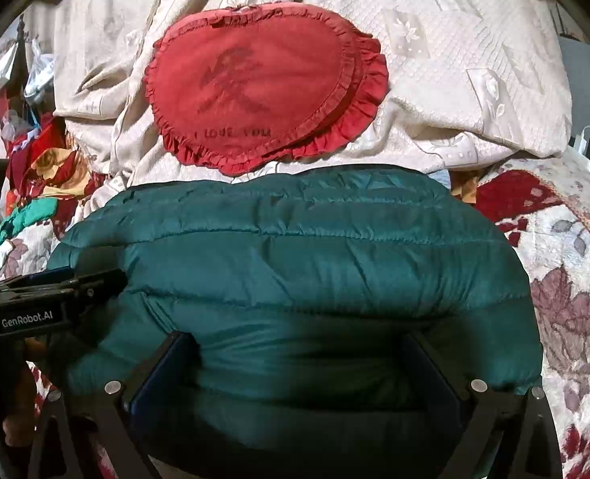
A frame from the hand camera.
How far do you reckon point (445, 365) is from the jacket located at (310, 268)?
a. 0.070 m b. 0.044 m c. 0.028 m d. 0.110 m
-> a.
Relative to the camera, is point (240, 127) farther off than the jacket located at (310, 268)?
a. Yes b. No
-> a.
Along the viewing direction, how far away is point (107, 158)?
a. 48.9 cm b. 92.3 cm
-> a.
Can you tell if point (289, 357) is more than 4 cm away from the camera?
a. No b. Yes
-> b.
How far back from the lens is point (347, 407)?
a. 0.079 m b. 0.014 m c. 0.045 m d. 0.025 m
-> a.
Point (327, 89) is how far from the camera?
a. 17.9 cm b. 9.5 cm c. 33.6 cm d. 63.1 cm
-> c.
